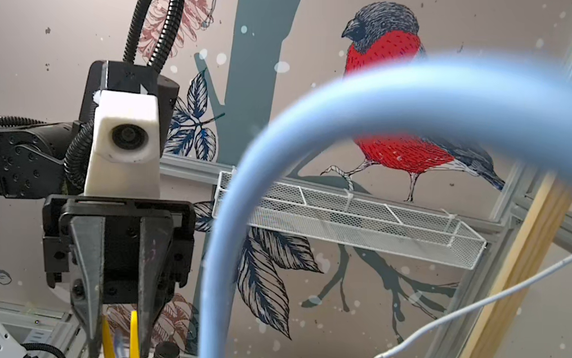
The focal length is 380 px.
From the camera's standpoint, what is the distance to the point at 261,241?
75.9cm

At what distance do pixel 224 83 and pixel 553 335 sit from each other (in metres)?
0.663

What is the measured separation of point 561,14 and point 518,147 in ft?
2.735

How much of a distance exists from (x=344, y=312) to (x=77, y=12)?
0.734 m

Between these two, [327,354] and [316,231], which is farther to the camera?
[327,354]

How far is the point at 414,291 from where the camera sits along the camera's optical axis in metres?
0.840

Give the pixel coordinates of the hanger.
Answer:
(214, 330)

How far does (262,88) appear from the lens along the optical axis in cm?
68.4

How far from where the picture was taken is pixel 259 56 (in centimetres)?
66.9

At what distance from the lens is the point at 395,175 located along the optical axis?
0.767 metres

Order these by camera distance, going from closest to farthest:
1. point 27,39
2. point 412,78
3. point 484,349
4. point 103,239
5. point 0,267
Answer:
1. point 412,78
2. point 103,239
3. point 484,349
4. point 27,39
5. point 0,267

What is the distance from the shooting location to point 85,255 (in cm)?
20.8

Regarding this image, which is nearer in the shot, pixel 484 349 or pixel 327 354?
pixel 484 349

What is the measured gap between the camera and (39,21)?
58.5 cm

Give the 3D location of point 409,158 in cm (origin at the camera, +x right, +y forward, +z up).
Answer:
(21.1, 76.2, 2.9)

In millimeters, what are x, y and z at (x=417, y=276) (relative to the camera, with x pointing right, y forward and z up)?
(256, 833, -190)

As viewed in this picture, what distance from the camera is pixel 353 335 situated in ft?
2.780

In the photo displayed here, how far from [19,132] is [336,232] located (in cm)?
50.5
